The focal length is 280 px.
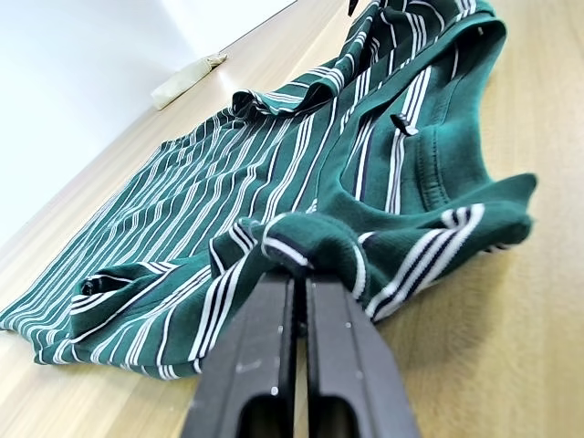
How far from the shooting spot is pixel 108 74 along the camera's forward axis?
0.715 metres

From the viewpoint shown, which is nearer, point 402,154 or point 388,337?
point 388,337

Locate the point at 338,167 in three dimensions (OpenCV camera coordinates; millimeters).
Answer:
(27, -43, 172)

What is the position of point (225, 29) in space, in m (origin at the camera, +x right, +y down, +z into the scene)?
(-0.212, -0.634, 0.846)

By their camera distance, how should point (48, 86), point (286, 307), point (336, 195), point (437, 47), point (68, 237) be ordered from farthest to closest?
point (48, 86) → point (68, 237) → point (437, 47) → point (336, 195) → point (286, 307)

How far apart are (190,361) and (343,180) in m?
0.117

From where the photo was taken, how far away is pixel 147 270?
7.43 inches

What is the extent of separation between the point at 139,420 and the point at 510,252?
184 millimetres

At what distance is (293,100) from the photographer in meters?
0.276

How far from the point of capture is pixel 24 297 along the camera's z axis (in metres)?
0.316

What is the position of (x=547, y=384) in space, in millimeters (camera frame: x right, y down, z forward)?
(74, 43, 79)

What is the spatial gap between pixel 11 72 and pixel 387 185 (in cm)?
82.5

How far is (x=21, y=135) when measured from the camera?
1.901 ft

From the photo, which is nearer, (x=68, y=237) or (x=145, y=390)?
(x=145, y=390)

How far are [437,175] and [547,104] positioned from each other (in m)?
0.074

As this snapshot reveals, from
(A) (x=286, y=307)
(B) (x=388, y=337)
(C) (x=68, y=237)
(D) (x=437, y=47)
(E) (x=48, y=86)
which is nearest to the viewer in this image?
(A) (x=286, y=307)

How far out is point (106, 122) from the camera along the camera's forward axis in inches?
28.29

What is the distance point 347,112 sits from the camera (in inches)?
8.48

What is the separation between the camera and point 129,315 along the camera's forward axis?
16.8cm

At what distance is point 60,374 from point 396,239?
0.796 ft

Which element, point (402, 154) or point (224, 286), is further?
point (402, 154)

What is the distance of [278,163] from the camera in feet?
0.719

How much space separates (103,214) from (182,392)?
1.150 feet
